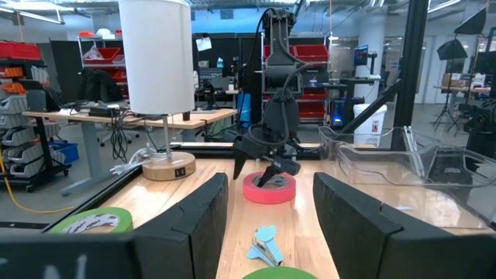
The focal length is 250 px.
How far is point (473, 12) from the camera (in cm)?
415.6
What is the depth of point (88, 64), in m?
4.485
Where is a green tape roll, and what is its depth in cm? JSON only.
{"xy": [114, 217], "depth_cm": 43.2}
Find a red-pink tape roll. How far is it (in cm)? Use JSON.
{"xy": [276, 196], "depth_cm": 51.0}
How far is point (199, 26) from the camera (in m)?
4.959
